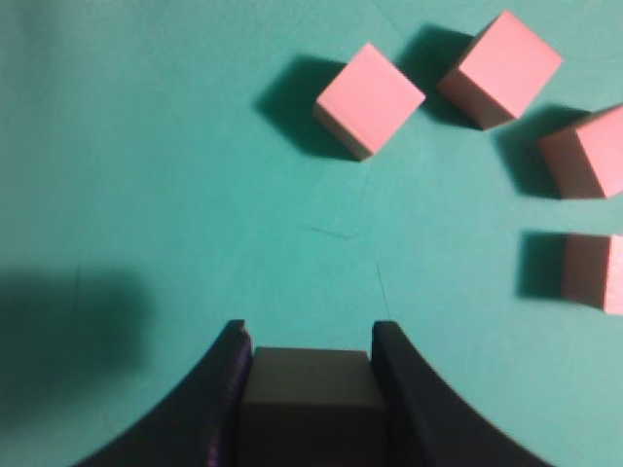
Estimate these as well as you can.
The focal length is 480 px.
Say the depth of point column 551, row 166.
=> 21.4cm.
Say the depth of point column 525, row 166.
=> 21.6cm.
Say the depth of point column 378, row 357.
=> 11.1cm.
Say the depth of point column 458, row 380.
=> 21.1cm.
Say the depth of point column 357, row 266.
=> 20.9cm.
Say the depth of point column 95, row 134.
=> 20.0cm.
